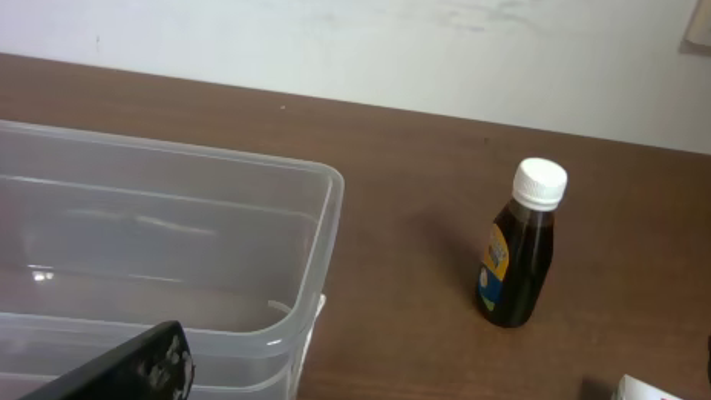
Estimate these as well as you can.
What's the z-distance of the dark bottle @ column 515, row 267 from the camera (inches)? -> 12 in
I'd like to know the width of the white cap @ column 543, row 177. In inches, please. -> 1 in
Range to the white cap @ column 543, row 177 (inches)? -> 12 in
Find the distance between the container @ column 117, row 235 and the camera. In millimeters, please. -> 296 mm
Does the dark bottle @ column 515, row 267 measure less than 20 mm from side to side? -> no
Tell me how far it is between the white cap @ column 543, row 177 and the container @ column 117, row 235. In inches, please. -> 10 in
